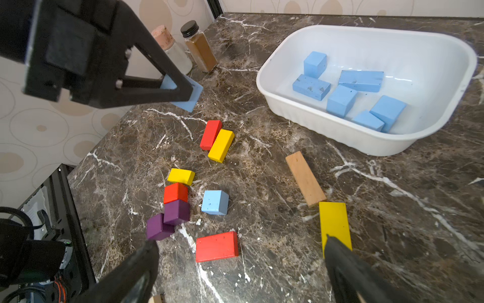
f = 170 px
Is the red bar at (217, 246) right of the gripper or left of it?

Left.

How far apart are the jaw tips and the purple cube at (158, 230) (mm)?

223 mm.

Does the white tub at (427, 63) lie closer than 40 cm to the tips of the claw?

Yes.

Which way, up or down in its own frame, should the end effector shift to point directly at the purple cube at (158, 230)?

Down.

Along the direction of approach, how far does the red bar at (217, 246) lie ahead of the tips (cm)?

9 cm.

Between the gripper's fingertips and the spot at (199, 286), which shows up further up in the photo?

The gripper's fingertips.

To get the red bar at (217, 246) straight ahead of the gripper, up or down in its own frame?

Down.

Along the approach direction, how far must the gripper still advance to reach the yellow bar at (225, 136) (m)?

0.24 m.

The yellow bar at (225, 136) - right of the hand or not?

No.

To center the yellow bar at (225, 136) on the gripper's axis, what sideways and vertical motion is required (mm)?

Left 31 mm, down 35 mm.

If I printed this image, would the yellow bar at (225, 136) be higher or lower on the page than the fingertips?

Higher.

